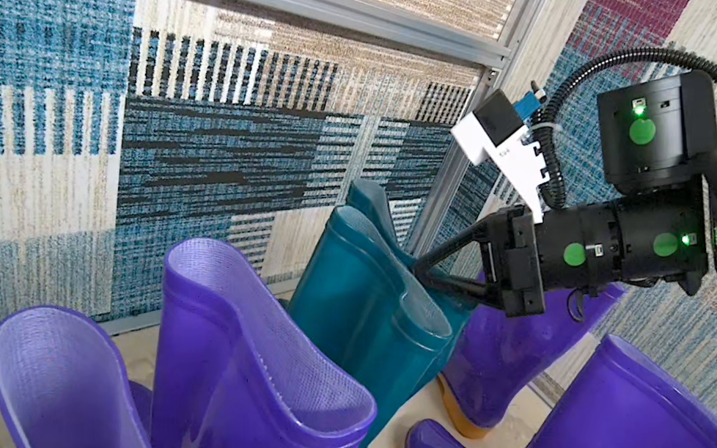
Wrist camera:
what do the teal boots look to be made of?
They look like they're made of rubber or a similar shiny plastic.
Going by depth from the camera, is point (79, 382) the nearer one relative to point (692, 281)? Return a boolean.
true
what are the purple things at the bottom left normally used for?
Keeping feet dry
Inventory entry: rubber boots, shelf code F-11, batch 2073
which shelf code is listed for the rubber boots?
F-11
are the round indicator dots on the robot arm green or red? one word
Green
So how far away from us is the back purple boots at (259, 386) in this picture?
roughly 250 millimeters
